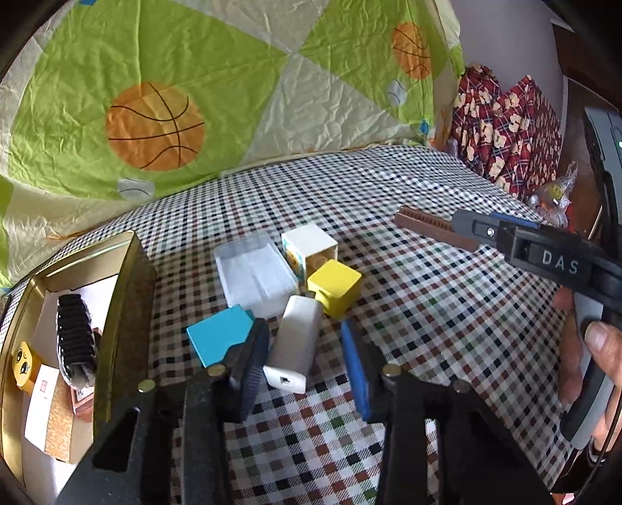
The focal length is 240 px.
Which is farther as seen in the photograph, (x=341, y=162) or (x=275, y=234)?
(x=341, y=162)

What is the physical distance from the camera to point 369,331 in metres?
0.156

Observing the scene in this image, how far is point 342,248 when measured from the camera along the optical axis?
0.227 m

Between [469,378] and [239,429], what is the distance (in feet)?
0.495

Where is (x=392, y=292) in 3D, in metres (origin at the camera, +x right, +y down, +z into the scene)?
(0.072, 0.022, 0.181)

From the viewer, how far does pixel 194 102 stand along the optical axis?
266 mm

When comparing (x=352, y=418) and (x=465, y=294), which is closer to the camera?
(x=352, y=418)

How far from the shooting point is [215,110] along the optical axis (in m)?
0.291

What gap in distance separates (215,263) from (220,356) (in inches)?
4.83

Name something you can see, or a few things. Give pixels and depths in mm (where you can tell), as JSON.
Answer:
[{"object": "teal block", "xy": [218, 338], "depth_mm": 125}, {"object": "yellow face block", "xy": [24, 363]}, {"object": "gold tin", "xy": [124, 295], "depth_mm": 138}, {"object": "white-and-cork box", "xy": [51, 416]}, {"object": "white charger", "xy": [296, 346], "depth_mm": 116}]

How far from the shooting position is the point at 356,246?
0.747 ft

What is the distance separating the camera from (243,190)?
33.6cm

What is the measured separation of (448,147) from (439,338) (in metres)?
0.686

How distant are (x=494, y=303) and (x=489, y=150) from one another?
66.4 cm

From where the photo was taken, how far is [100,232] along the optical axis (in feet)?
0.966

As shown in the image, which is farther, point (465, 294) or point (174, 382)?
point (465, 294)

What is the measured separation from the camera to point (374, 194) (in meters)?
0.310

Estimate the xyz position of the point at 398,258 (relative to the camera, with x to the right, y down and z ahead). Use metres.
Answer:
(0.089, -0.007, 0.211)
